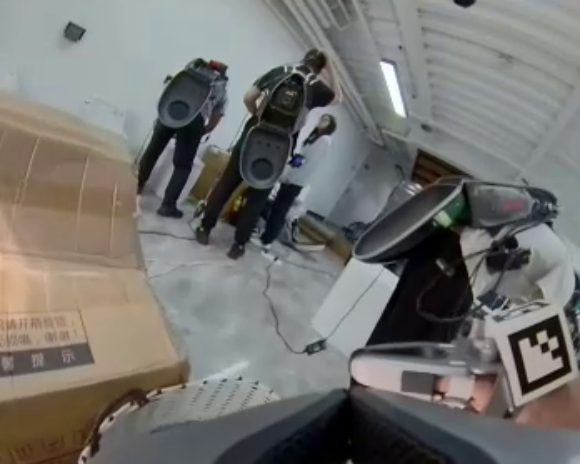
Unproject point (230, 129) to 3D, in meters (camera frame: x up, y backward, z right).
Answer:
(1.313, -3.235, -0.773)

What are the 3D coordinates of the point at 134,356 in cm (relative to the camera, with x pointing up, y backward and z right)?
(-18.9, -36.0, -26.2)

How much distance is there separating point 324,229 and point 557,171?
3.619 metres

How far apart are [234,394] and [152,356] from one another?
0.181 m

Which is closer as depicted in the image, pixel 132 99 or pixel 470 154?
pixel 132 99

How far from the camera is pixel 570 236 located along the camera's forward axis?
2458 mm

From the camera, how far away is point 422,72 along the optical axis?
2.586 metres

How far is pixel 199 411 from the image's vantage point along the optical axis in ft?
1.368

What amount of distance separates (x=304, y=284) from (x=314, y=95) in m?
1.573

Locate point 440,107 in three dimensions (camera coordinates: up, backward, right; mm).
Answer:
(1856, -3060, 2030)

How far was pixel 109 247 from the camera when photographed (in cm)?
54.6

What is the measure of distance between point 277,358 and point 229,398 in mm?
826

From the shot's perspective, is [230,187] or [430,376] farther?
[230,187]

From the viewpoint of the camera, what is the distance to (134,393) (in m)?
0.329

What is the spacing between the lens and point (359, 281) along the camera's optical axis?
1.634m

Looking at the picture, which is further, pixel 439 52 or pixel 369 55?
pixel 369 55

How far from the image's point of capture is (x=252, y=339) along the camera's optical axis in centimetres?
125.5

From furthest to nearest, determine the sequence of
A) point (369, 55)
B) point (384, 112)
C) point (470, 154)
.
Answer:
point (384, 112) → point (470, 154) → point (369, 55)

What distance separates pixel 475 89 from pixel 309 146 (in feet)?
6.679

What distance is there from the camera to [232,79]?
2900 mm

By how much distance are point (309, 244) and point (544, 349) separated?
3.310 m

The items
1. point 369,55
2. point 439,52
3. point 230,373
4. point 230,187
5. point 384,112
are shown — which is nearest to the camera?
point 230,373

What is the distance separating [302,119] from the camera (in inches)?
68.94
